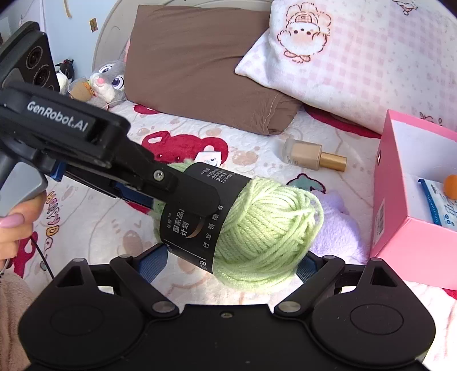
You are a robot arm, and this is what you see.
Estimate the actual length of the yarn near column 272, row 224. Give it in cm. Round it. Tell me briefly.
Probably 6 centimeters.

From this vantage point, how far off is the yarn near column 272, row 224? Give it in cm. Round it. Answer in a sentence.
It's roughly 10 centimeters from the lens.

Estimate how far the brown pillow near column 186, row 52 lies from the yarn near column 272, row 224 in the physical scene. Give it in cm. Round it. Answer in a sentence.
I get 54 centimeters.

The brown pillow near column 186, row 52 and the pink box near column 399, row 227: which one is nearer to the camera? Tell me briefly.
Looks like the pink box.

